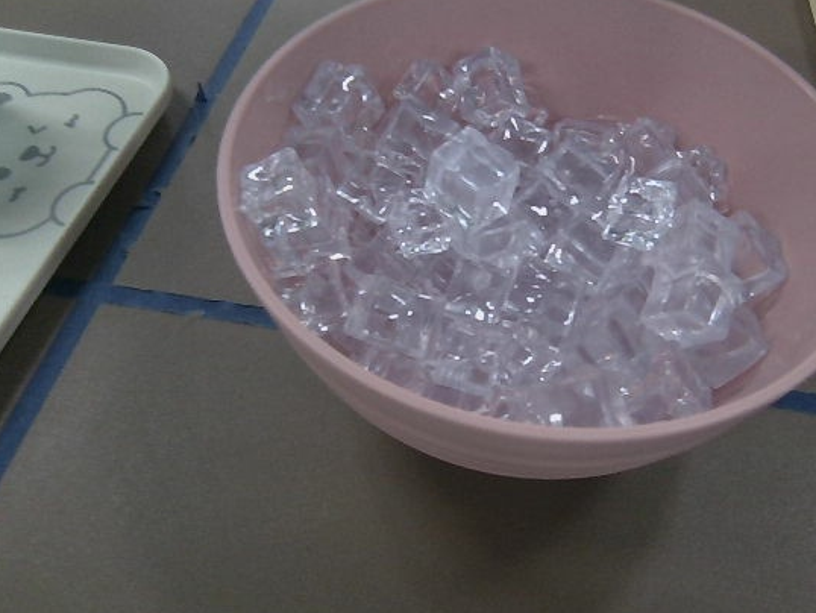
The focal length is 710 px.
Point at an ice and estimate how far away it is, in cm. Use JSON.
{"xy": [470, 175], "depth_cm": 24.3}
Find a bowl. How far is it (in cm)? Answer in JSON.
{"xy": [602, 49], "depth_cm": 29.0}
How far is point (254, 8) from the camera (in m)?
0.416
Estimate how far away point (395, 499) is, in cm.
25.1
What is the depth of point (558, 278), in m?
0.242
